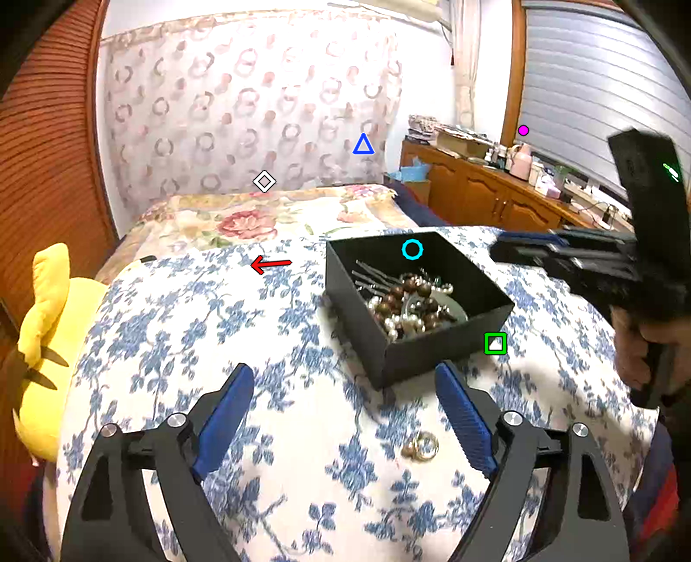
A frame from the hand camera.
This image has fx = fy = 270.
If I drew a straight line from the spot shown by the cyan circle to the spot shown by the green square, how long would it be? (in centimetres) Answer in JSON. {"result_cm": 13.4}
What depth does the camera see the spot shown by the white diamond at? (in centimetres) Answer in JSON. {"result_cm": 187.4}
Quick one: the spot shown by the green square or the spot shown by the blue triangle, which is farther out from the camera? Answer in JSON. {"result": "spot shown by the blue triangle"}
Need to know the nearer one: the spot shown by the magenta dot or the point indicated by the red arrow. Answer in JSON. {"result": "point indicated by the red arrow"}
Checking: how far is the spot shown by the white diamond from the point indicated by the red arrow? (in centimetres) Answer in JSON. {"result_cm": 185.9}
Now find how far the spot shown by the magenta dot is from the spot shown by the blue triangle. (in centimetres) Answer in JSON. {"result_cm": 129.2}
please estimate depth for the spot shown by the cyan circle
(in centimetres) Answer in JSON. {"result_cm": 28.1}
